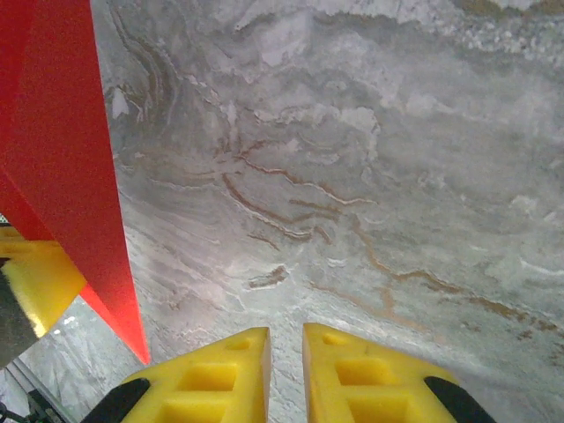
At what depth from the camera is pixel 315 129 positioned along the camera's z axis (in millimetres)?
119

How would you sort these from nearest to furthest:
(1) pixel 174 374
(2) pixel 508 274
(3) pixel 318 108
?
(1) pixel 174 374 < (2) pixel 508 274 < (3) pixel 318 108

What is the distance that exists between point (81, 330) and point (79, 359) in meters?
0.038

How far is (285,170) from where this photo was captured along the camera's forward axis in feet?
0.429

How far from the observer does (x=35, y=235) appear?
0.151 meters

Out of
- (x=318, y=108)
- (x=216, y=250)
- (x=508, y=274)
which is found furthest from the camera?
(x=216, y=250)

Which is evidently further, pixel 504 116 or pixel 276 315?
pixel 276 315

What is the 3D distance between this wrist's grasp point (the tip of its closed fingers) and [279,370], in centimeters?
6.3

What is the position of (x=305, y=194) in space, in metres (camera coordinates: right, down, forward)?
(0.008, -0.006, 0.126)

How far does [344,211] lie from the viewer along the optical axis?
0.116 metres

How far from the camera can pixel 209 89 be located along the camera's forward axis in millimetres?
154

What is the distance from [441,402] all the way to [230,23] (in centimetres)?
14.5

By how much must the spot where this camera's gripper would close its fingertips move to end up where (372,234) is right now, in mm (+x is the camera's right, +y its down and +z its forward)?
(28, -28, 17)

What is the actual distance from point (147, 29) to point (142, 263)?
136 mm

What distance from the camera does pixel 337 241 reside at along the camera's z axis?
12.0 centimetres

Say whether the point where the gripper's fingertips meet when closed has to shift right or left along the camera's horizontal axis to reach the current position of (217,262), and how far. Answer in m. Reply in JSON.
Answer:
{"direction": "left", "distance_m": 0.033}

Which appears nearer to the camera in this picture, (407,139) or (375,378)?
(375,378)

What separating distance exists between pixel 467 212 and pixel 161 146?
0.152 meters

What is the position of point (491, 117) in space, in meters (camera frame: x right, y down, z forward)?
(0.052, -0.024, 0.085)

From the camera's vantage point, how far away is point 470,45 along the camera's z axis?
8.6 cm

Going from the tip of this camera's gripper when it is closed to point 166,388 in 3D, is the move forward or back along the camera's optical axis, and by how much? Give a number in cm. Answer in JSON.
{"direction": "back", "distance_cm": 3.2}

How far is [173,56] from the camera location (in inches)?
6.62

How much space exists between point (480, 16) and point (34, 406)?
24.19 inches

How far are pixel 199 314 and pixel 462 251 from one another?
13.6 centimetres

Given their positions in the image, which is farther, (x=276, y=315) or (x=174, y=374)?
(x=276, y=315)

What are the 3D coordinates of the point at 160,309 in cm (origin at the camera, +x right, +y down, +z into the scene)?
(-7.5, 6.0, 20.9)

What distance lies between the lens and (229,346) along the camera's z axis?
7.8cm
